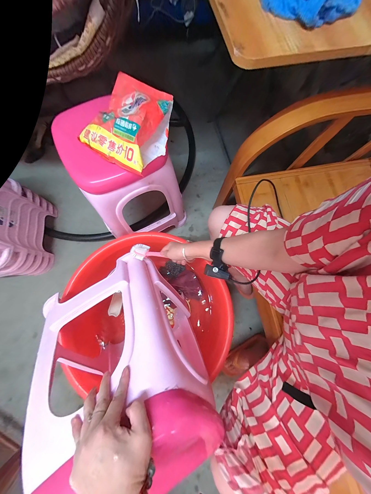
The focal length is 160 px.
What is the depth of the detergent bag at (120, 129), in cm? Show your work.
Opposite edges: (156, 89), (110, 161)
Real size ≈ 23.1 cm
Size in pixels = sqrt((156 - 110)^2 + (161 - 89)^2) = 85 px
Depth = focal length * real size / size in pixels = 160 * 23.1 / 85 = 43.5 cm
